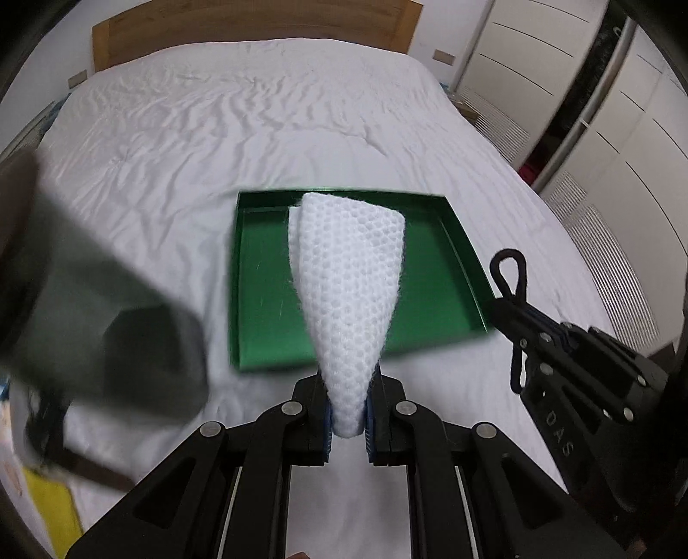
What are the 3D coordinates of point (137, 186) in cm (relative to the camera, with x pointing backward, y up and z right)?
(-30.5, 16.7, -33.2)

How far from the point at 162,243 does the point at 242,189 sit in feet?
0.437

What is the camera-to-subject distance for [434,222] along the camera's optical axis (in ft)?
1.265

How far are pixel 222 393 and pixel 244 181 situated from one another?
11.29 inches

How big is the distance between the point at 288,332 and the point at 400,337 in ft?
0.386

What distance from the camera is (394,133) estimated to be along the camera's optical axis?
20.44 inches

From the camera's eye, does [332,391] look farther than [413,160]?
No

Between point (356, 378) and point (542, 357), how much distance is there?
0.080m

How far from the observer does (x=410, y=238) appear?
1.175ft

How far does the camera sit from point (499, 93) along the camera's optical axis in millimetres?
1061

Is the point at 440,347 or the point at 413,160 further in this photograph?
the point at 413,160

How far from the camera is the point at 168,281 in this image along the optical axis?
25.1 cm

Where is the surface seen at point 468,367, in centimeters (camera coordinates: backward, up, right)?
(-27.5, -8.9, 14.4)

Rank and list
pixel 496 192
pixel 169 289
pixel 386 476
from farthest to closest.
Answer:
pixel 496 192 > pixel 169 289 > pixel 386 476

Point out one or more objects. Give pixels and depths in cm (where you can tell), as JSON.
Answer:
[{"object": "white honeycomb-textured cloth", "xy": [350, 283]}, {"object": "green tray", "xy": [262, 301], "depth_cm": 27.0}, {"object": "yellow cloth", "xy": [47, 507]}, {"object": "hair tie", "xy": [511, 265]}]

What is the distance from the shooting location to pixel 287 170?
0.373 metres

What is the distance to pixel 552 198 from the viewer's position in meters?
1.000

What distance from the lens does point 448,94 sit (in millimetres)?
1271
